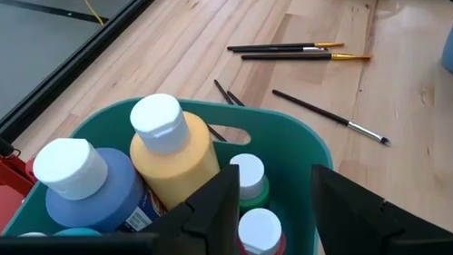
[request] To slide the white cap at pixel 70,167 away from the centre of the photo, which side of it should I push, left or right?
[reply] right
[request] To grab the white cap at pixel 70,167 from the side while staying clear of the tall yellow bottle at pixel 172,156, approach from its right or left side, camera's view?
[reply] left
